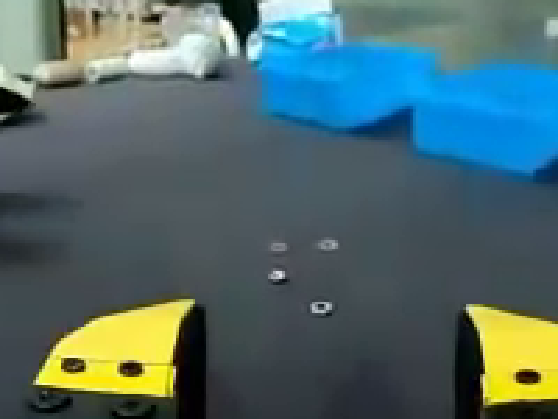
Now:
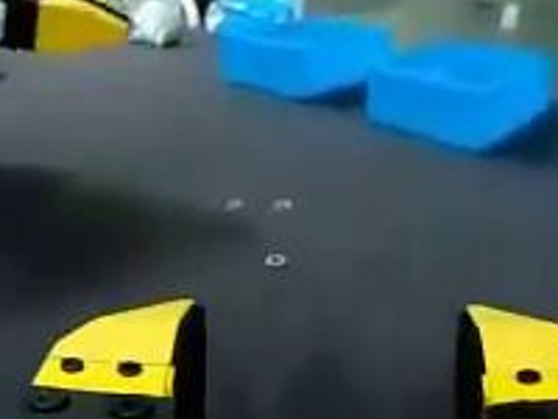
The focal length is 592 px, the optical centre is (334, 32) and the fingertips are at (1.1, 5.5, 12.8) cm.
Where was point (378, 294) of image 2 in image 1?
[416, 332]
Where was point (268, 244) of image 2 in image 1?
[313, 290]
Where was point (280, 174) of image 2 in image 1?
[323, 207]
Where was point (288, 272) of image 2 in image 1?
[334, 317]
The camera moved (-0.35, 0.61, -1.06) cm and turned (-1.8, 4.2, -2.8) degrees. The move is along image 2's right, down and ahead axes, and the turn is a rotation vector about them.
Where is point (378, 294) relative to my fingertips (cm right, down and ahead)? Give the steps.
Match in image 1: (416, 332)
Lens distortion: too large to triangulate
Estimated depth ~ 24.1 cm
Right of the camera ~ 1.9 cm
Down from the camera ~ 11.5 cm
Offset = (right, down, depth) - fingertips = (1.9, 11.5, 24.1) - (1.1, 5.5, 12.8) = (0.8, 6.0, 11.3) cm
Would the fingertips close on that exact spot? no
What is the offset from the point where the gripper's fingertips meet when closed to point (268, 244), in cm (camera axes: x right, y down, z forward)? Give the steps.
Match in image 1: (313, 290)
Lens distortion: too large to triangulate
Estimated depth ~ 28.1 cm
Right of the camera ~ -3.3 cm
Down from the camera ~ 10.6 cm
Offset = (right, down, depth) - fingertips = (-3.3, 10.6, 28.1) - (1.1, 5.5, 12.8) = (-4.4, 5.1, 15.3) cm
Would the fingertips close on that exact spot? no
